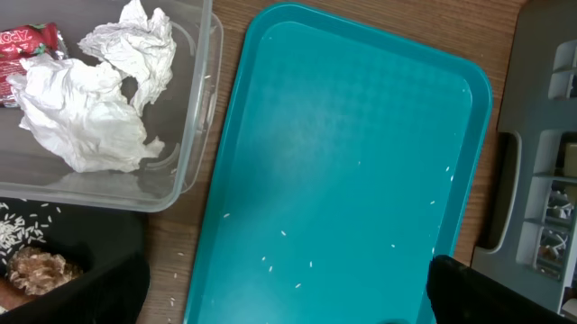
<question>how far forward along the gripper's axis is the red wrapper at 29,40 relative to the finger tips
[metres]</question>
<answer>0.194 metres</answer>
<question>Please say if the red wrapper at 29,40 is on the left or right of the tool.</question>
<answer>left</answer>
